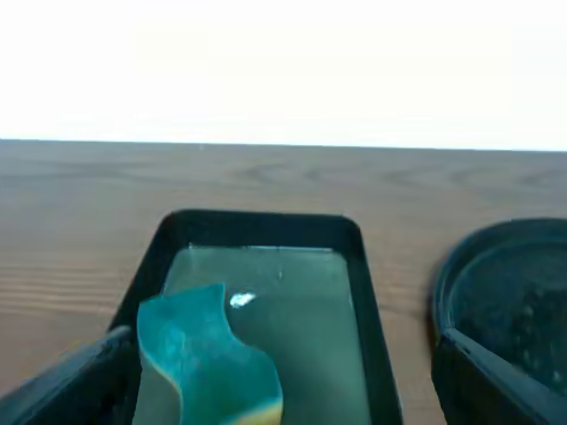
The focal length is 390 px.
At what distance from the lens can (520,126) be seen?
23.70 inches

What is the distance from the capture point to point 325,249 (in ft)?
1.298

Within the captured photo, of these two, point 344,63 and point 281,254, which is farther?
point 344,63

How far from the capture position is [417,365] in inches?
11.41

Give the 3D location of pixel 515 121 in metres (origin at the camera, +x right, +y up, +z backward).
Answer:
(0.364, 0.143, -0.594)

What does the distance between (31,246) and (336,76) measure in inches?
16.87

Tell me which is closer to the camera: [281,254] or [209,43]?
[281,254]

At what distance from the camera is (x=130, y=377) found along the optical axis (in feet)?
0.307

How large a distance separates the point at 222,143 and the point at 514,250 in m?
0.419

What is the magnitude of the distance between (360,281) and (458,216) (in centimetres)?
19.5

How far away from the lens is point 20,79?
0.544m

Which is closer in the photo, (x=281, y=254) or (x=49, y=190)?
(x=281, y=254)

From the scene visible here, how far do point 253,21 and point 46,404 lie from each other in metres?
0.512

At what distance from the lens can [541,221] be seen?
1.386 ft

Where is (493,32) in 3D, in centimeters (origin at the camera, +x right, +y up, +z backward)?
(28.4, 24.4, -51.3)

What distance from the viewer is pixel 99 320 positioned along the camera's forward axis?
0.318 meters

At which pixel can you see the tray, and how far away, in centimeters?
(372, 319), 28.9 centimeters

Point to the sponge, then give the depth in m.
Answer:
(207, 347), 0.263 m

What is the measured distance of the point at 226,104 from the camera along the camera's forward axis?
0.560m
